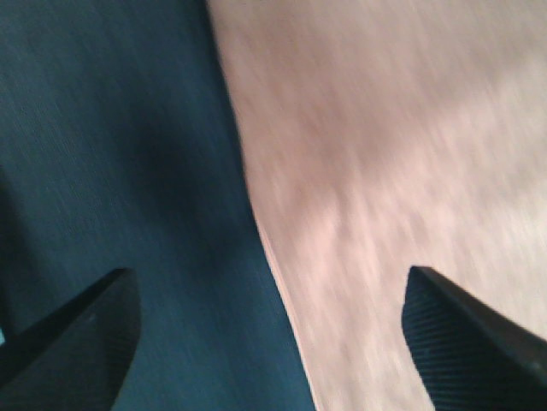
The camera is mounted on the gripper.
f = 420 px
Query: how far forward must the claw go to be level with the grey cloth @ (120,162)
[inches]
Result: 4.5 in
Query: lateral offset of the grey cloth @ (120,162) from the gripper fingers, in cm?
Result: 7.9 cm to the left
